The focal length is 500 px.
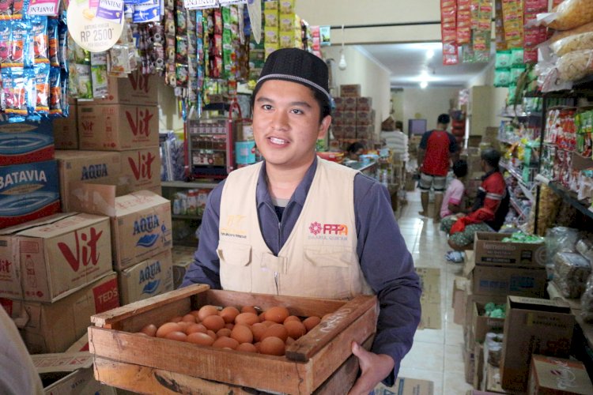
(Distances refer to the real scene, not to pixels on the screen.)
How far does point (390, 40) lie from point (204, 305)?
683 centimetres

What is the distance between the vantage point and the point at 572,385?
2139 mm

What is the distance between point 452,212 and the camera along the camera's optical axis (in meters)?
7.46

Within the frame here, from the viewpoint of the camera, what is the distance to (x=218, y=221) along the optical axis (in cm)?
171

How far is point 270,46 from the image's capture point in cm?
457

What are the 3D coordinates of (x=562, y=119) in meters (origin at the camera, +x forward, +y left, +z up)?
(3.05, -1.64, 0.48)

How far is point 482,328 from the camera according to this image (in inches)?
125

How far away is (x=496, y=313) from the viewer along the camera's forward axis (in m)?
3.24

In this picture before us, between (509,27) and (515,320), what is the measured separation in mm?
2697

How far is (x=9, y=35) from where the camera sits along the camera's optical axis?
2283mm

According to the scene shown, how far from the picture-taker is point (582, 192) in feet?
7.97

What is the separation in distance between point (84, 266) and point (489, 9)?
3.94 m

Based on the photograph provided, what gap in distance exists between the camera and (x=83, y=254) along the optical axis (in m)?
2.69

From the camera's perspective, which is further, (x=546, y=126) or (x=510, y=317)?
(x=546, y=126)

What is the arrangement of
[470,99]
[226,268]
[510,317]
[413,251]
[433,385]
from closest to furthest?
[226,268]
[510,317]
[433,385]
[413,251]
[470,99]

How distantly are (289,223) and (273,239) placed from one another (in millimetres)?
72

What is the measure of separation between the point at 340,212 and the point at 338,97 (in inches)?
381

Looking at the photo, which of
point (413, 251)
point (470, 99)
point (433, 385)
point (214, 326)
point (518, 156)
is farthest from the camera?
point (470, 99)

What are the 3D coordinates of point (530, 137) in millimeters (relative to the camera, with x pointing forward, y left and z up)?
(5652, -2662, 680)

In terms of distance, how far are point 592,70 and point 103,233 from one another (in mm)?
2644

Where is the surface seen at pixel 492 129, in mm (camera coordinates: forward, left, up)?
(10852, -4297, 1478)

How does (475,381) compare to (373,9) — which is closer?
(475,381)
